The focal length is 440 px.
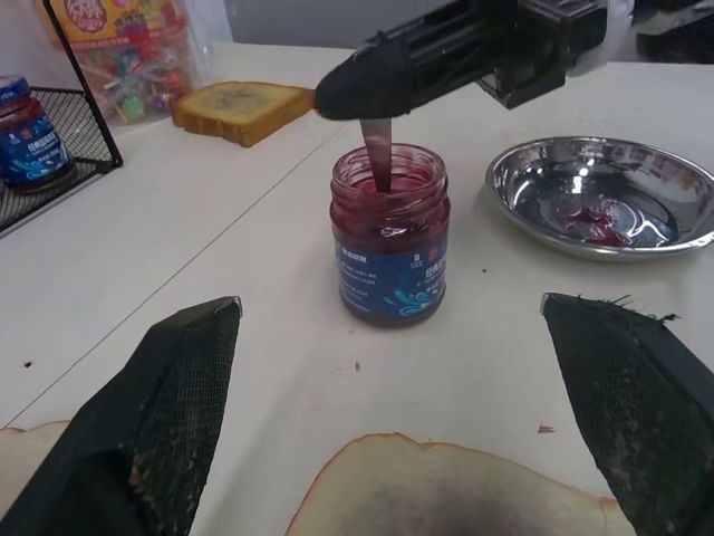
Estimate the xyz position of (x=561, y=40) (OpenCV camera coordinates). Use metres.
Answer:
(0.075, -0.085, 0.159)

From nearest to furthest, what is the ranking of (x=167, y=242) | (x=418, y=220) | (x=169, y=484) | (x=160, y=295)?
1. (x=169, y=484)
2. (x=418, y=220)
3. (x=160, y=295)
4. (x=167, y=242)

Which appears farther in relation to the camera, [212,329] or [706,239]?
[706,239]

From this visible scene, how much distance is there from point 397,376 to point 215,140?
34.4 centimetres

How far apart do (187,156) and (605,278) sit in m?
0.369

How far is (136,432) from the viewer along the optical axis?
0.187 ft

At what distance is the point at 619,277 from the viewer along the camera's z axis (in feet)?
0.813

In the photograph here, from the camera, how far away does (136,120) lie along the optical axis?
50.1cm

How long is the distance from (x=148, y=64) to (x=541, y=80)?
45.3 centimetres

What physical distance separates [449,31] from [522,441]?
6.61 inches

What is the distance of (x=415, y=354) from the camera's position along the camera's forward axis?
0.218m

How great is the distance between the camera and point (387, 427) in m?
0.190

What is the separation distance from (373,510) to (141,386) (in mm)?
120

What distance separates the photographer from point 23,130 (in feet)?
1.157

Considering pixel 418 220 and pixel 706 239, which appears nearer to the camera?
pixel 418 220

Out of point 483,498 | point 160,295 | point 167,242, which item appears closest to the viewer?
point 483,498

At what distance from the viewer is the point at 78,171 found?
0.404m

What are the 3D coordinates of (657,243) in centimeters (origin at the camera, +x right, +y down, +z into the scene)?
(18.0, -1.7, 26.0)

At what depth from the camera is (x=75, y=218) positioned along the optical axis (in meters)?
0.347

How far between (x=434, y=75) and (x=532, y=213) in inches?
5.91

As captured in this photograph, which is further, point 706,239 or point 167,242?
point 167,242

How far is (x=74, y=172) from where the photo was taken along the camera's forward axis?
15.47 inches

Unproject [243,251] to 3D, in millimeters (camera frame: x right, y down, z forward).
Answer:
(-75, -14, 296)
